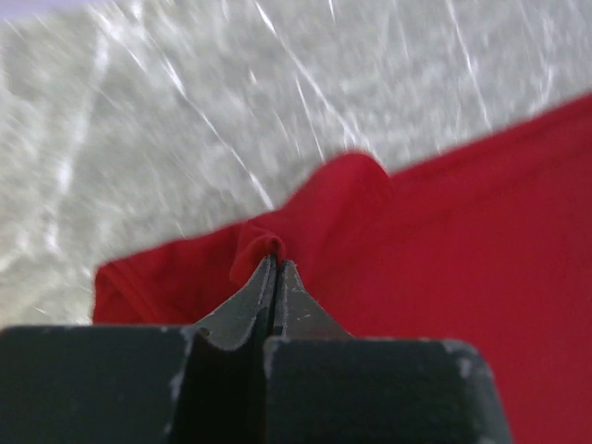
[request] How far back from the lens is the bunched sleeve @ [324, 194] (millimeters)?
[reply] 267
[request] How far back from the lens is the surface at [45, 89] (millimeters)?
[reply] 246
[request] How far back from the lens is the surface at [422, 61] (millimeters)?
[reply] 360
[request] How far back from the lens is the surface at [37, 209] (millimeters)?
[reply] 231
[request] How far back from the lens is the surface at [573, 415] (millimeters)?
[reply] 331
[request] How far back from the lens is the surface at [186, 165] (millimeters)?
[reply] 266
[request] What's the z-distance of the surface at [305, 277] from the camera (millimeters)?
[reply] 260
